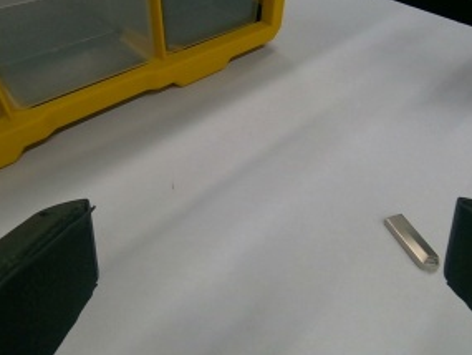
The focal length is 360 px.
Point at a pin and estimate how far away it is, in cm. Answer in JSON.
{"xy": [413, 239], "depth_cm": 20.9}
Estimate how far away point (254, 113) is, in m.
0.289
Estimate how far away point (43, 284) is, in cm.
6.7
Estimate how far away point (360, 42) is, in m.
0.386
